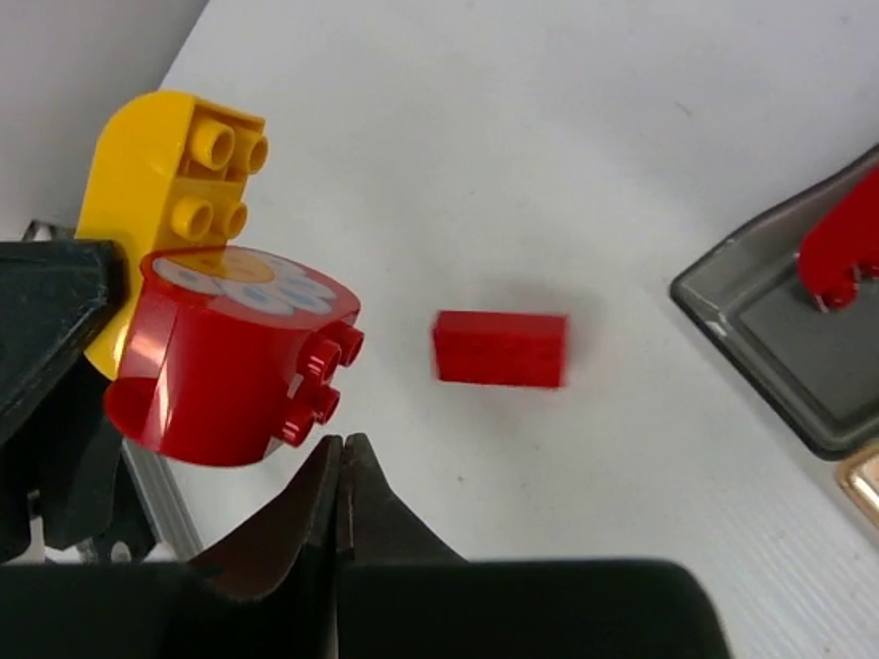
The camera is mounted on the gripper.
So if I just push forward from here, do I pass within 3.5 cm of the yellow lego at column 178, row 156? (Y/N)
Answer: N.
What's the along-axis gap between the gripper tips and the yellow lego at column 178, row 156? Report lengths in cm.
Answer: About 3.2 cm.
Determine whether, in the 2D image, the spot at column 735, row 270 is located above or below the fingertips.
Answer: Above.
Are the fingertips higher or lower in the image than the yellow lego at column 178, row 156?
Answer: Lower.
